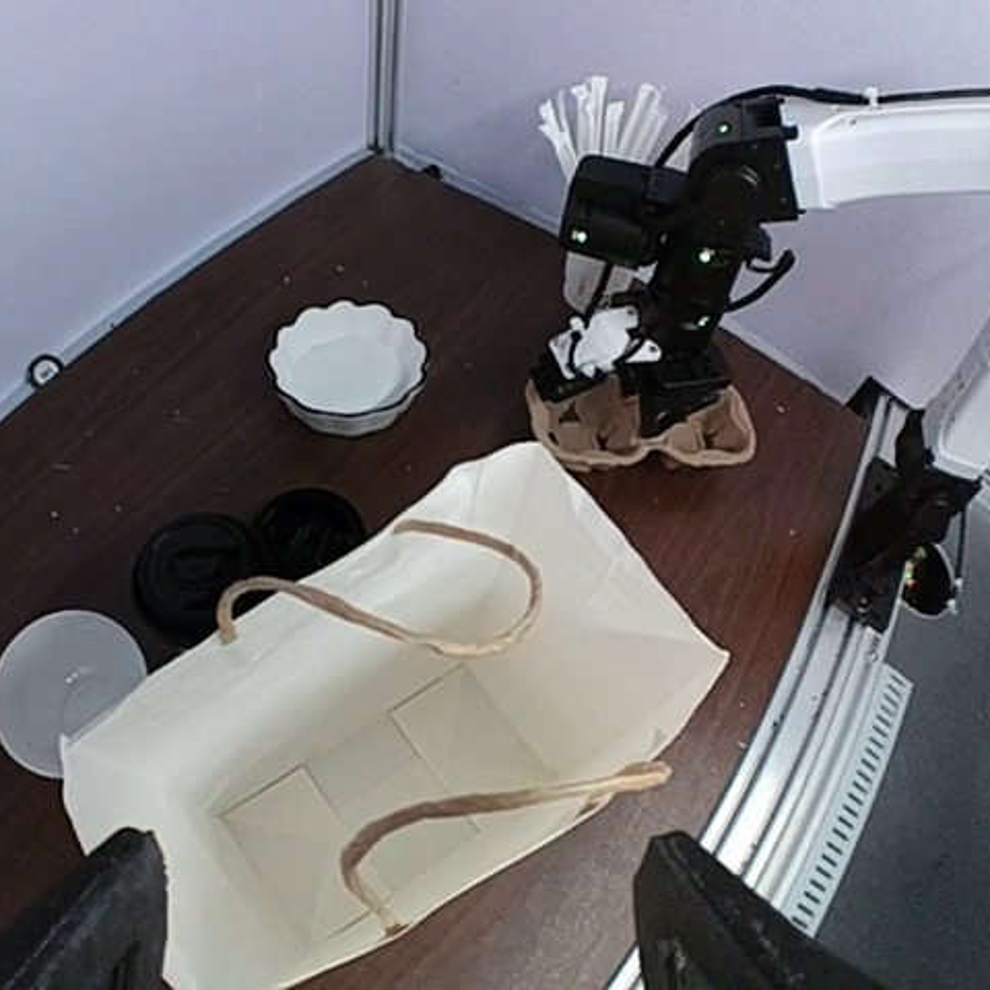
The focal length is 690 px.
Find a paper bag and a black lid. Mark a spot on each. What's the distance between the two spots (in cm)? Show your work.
Paper bag: at (265, 795), depth ≈ 44.5 cm
Black lid: at (201, 551), depth ≈ 40.4 cm
Offset across the image ≈ 17.2 cm
Depth offset = 44.5 - 40.4 = 4.1 cm
Straight-line distance = √(offset across the image² + depth offset²) = √(17.2² + 4.1²) = 17.7 cm
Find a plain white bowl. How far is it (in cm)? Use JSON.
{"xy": [347, 366], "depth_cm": 62.6}
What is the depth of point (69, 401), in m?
0.613
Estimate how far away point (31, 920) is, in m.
0.064
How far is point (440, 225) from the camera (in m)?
0.761
